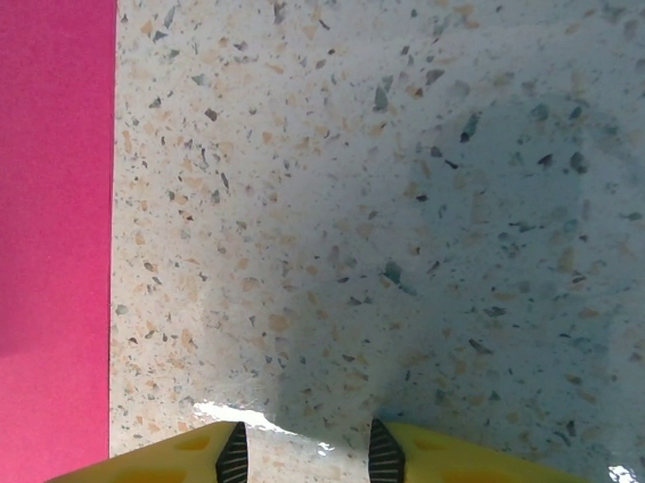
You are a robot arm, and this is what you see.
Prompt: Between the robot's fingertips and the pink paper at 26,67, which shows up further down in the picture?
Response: The robot's fingertips are further down in the picture.

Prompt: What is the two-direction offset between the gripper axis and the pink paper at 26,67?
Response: Aligning the claw with the pink paper at 26,67 in gripper coordinates takes 2.6 inches to the left and 2.8 inches up.

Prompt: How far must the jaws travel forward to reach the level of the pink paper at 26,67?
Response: Projected onto the approach axis, the distance from the fingertips to the pink paper at 26,67 comes to 1.9 inches.

